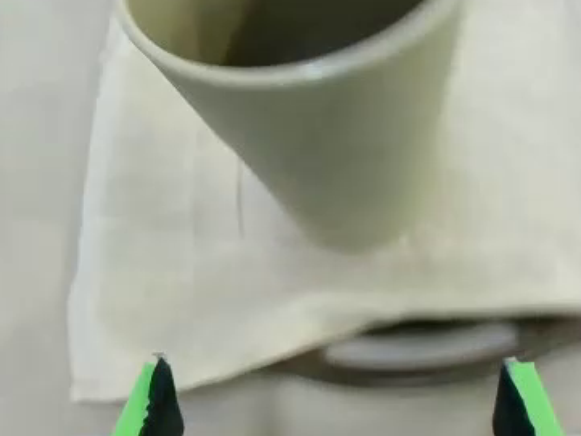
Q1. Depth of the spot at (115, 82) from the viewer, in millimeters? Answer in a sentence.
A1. The distance from the camera to the spot at (115, 82) is 320mm.

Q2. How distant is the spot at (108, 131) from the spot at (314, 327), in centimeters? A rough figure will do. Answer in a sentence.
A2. A string stretched from the spot at (314, 327) to the spot at (108, 131) would measure 16cm.

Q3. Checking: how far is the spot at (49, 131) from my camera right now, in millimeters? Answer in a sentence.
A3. The distance between the lens and the spot at (49, 131) is 333mm.

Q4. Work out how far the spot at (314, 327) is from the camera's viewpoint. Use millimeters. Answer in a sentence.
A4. The spot at (314, 327) lies at roughly 234mm from the camera.

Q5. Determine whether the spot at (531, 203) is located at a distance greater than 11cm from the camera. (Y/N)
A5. Y

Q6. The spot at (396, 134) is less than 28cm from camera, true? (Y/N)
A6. Y

